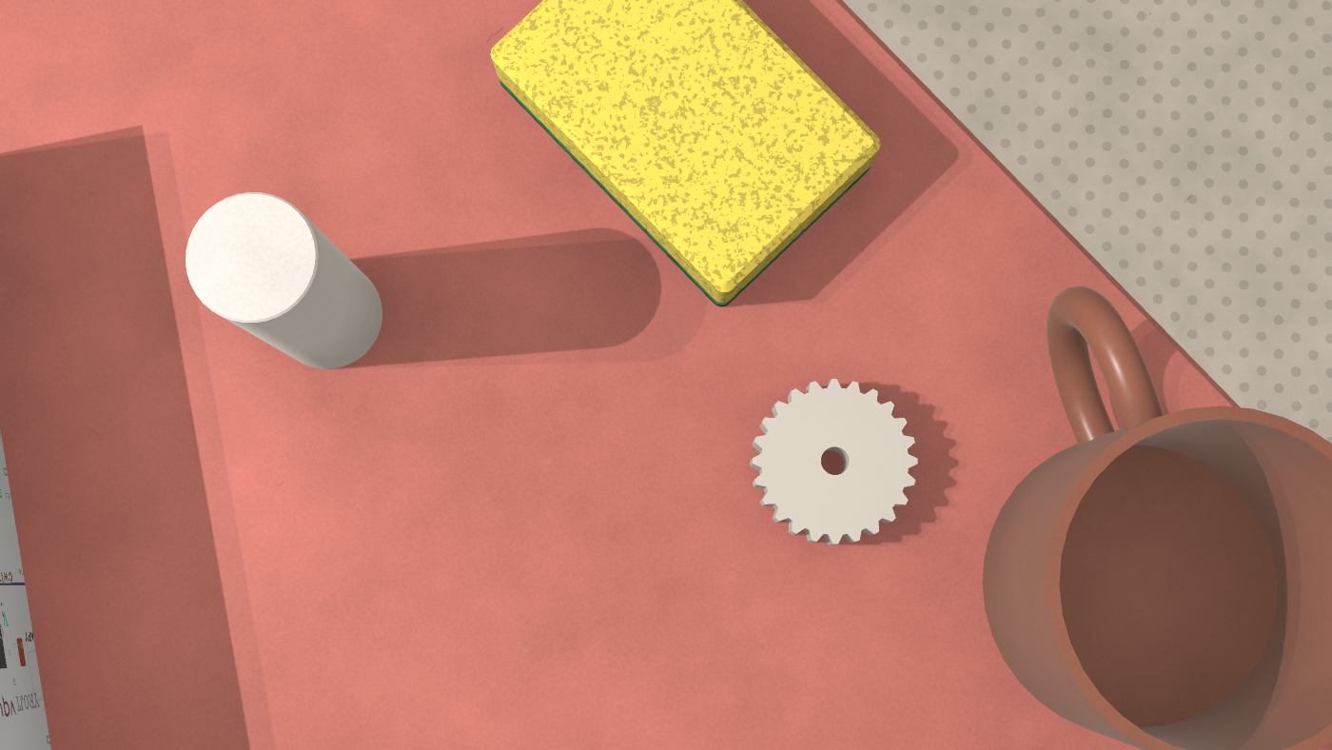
**Give the depth of the cylinder @ (x=283, y=281) relative to the camera. (in inches) Answer in JSON.**
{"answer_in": 14.9}

**Are the camera and the gear @ (x=859, y=448) separated by more than 10 inches? Answer in JSON.**
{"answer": true}

**How far away from the viewer does the mug @ (x=1166, y=561) sit in inches? Answer in JSON.**
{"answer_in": 17.8}

**Which of the spot at pixel (x=523, y=36) and the spot at pixel (x=1230, y=387) is at the greater distance from the camera? Answer in JSON.**
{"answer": "spot at pixel (x=1230, y=387)"}

**Kindly provide the distance between the mug @ (x=1166, y=561) and the sponge @ (x=690, y=126). (in inches) Answer in JSON.**
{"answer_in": 6.7}

**Quick one: depth of the sponge @ (x=690, y=126) in inches? Answer in JSON.**
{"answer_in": 17.4}

